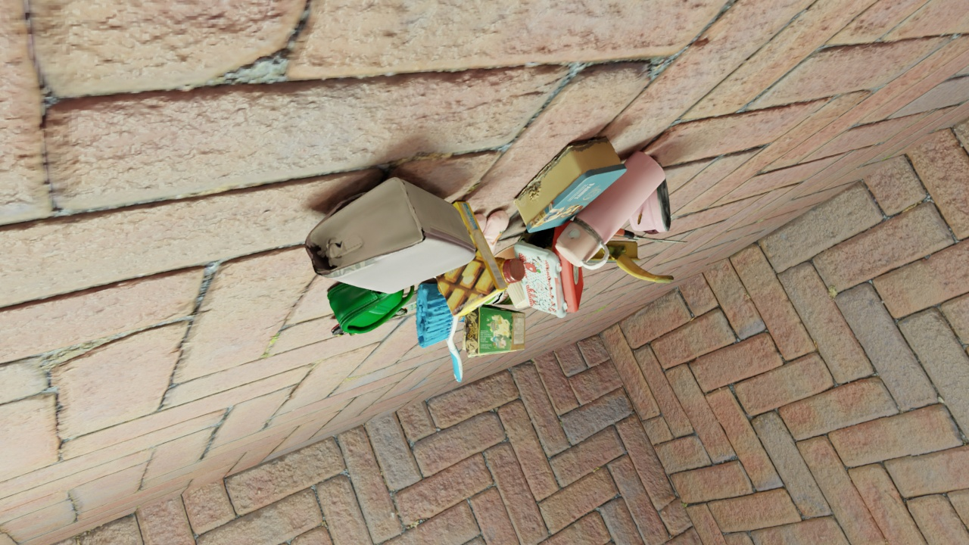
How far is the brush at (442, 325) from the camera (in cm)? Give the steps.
Opposite edges: (422, 283), (459, 382)
Actual span across the line of sight ≈ 21.3 cm
Apparent span = √((459 − 422)² + (382 − 283)²) = 106 px
Focal length ≈ 690 px
Distance = focal length × actual span / apparent span = 690 × 21.3 / 106 = 138.7 cm
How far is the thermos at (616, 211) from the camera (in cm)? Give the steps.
Opposite edges: (662, 167), (573, 265)
Actual span across the line of sight ≈ 20.6 cm
Apparent span = √((662 − 573)² + (265 − 167)²) = 132 px
Distance = focal length × actual span / apparent span = 690 × 20.6 / 132 = 107.7 cm
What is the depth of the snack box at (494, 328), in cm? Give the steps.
Opposite edges: (464, 331), (524, 331)
Actual span across the line of sight ≈ 12.5 cm
Apparent span = 524 − 464 = 60 px
Distance = focal length × actual span / apparent span = 690 × 12.5 / 60 = 143.8 cm
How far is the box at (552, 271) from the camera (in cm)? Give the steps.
Opposite edges: (540, 231), (562, 317)
Actual span across the line of sight ≈ 15.6 cm
Apparent span = √((562 − 540)² + (317 − 231)²) = 89 px
Distance = focal length × actual span / apparent span = 690 × 15.6 / 89 = 120.9 cm
